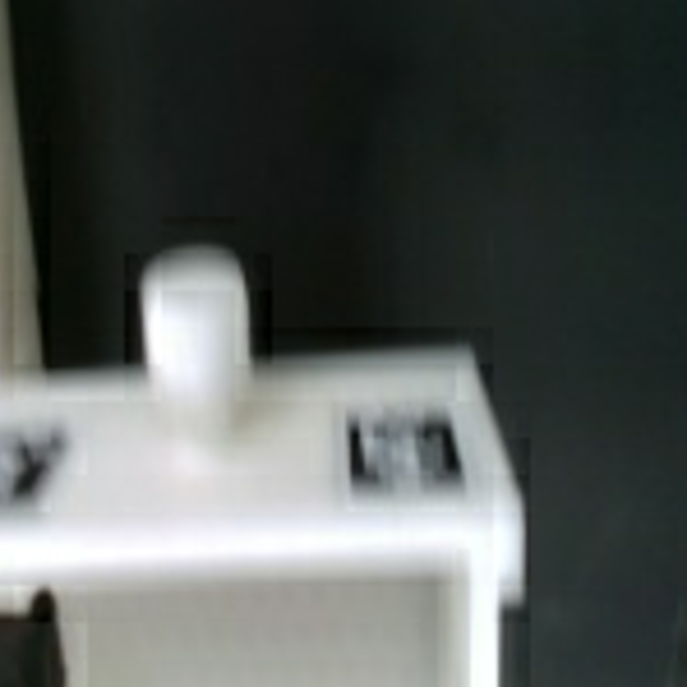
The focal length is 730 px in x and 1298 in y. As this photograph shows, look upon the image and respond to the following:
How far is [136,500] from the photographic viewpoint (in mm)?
125

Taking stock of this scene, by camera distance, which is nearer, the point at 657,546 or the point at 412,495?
the point at 412,495

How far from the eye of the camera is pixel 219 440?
13.2 centimetres

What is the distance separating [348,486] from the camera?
0.415ft

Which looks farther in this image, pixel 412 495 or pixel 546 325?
pixel 546 325

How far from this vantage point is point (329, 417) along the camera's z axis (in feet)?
0.463

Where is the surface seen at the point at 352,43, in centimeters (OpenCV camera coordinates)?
(0.3, -4.6, 19.5)

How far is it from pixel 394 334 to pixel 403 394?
0.063 m

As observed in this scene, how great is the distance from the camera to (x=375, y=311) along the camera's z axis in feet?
0.684

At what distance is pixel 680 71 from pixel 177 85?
0.446ft

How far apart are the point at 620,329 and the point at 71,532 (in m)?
0.155

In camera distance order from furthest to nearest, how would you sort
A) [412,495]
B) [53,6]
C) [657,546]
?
1. [657,546]
2. [53,6]
3. [412,495]

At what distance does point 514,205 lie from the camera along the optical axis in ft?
0.669

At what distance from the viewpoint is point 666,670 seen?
0.757 feet

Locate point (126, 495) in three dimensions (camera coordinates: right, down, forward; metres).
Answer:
(-0.038, 0.015, 0.126)

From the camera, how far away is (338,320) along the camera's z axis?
209mm

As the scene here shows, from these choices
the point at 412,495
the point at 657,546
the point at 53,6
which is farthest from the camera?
the point at 657,546

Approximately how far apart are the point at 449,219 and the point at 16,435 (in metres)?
0.117

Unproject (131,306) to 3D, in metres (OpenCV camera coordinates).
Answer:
(-0.061, -0.006, 0.206)

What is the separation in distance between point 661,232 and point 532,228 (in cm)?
3.6

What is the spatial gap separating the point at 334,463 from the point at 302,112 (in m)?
0.083

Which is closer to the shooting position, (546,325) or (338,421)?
(338,421)

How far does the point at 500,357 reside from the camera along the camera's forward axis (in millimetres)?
212
